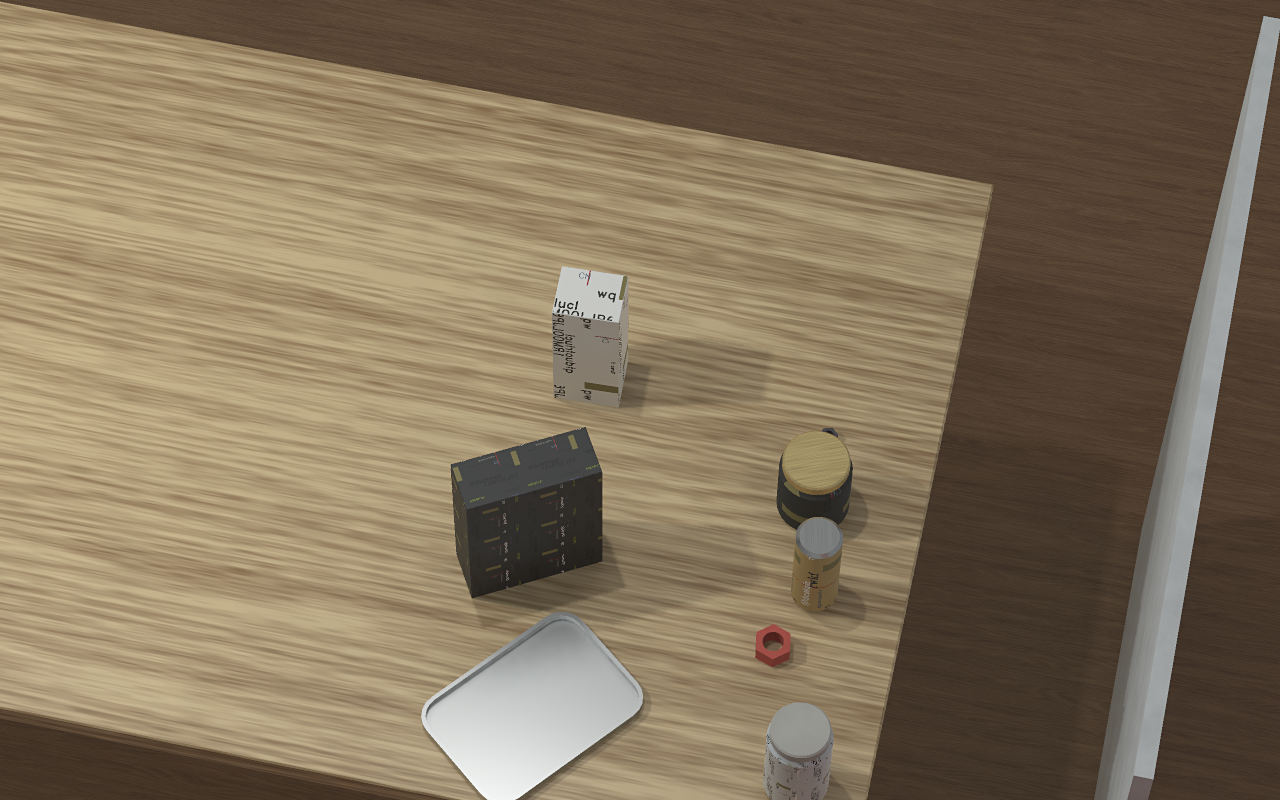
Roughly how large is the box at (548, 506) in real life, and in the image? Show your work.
Real span: about 16.8 cm
Endpoints: (455, 532), (601, 492)
Span in the image = sqrt((601 - 455)^2 + (532 - 492)^2) = 151 px
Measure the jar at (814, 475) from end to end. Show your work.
Real span: about 9.7 cm
Endpoints: (812, 517), (818, 431)
Span in the image = sqrt((818 - 812)^2 + (517 - 431)^2) = 86 px
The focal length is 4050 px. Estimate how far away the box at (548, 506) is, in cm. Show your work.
Distance = focal length * real span / span in the image = 4050 * 16.8 / 151 = 450.6 cm
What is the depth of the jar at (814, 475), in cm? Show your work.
Distance = focal length * real span / span in the image = 4050 * 9.7 / 86 = 456.8 cm
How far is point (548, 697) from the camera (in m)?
4.53
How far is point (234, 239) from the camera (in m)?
4.83
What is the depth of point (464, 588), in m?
4.60
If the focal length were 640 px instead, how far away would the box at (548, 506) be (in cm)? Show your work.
Distance = focal length * real span / span in the image = 640 * 16.8 / 151 = 71.2 cm
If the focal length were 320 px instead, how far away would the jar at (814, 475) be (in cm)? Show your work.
Distance = focal length * real span / span in the image = 320 * 9.7 / 86 = 36.1 cm
